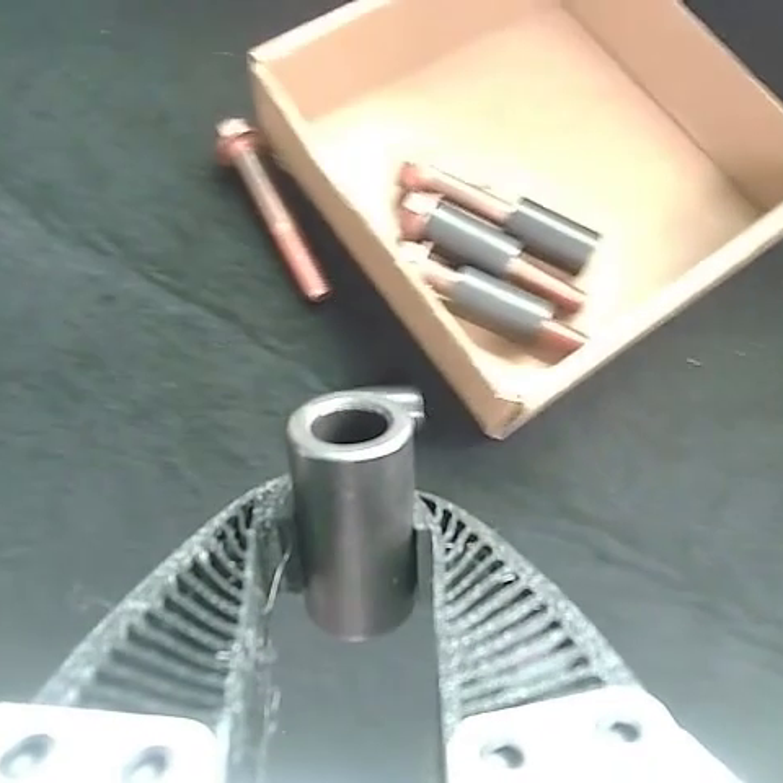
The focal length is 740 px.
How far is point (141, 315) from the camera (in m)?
0.289
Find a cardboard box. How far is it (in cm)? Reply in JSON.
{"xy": [517, 115], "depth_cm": 33.5}
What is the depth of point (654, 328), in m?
0.304
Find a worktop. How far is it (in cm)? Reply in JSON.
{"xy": [62, 376], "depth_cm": 27.8}
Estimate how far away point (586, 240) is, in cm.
29.4
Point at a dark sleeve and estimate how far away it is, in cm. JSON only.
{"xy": [351, 557], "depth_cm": 12.0}
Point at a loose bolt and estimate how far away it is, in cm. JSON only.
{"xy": [274, 214], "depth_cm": 29.9}
